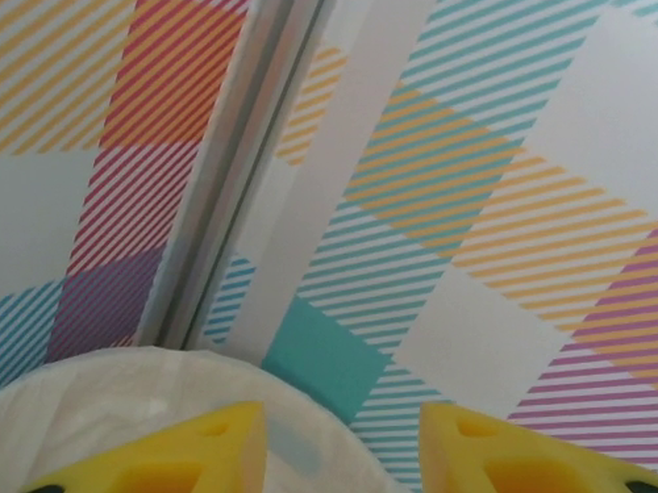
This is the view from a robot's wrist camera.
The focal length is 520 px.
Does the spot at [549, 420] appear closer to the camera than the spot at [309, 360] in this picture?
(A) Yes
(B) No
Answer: A
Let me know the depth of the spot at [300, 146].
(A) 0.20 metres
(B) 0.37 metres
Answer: B
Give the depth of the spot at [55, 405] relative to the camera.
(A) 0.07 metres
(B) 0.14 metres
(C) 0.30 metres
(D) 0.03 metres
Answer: C
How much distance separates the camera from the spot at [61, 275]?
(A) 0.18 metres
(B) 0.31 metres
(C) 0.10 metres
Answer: B
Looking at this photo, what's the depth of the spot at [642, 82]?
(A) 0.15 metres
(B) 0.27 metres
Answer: B
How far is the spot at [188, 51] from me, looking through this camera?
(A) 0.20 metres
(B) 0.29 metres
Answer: B
